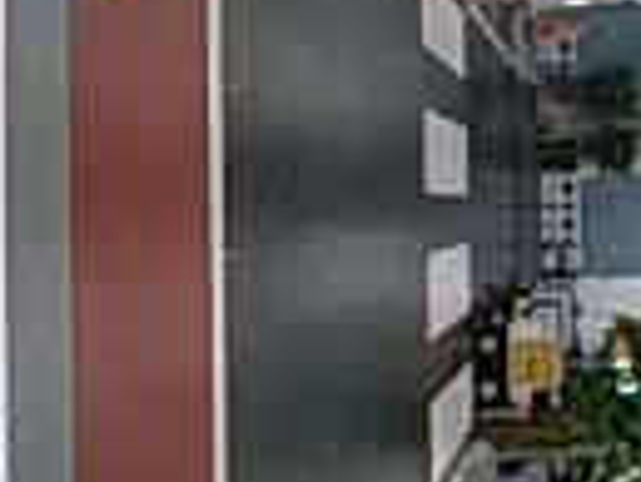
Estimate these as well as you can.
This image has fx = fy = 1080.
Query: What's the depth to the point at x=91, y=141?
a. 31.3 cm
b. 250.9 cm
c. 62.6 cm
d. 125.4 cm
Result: b. 250.9 cm
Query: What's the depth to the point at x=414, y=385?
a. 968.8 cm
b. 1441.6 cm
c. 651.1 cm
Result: c. 651.1 cm
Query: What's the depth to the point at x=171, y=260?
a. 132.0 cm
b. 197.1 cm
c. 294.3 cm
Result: c. 294.3 cm
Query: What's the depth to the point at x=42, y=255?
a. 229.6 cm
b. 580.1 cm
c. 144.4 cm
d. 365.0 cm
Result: a. 229.6 cm
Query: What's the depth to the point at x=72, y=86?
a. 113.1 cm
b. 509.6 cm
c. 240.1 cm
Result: c. 240.1 cm
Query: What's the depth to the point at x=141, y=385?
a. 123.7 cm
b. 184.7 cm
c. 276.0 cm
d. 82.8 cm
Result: c. 276.0 cm
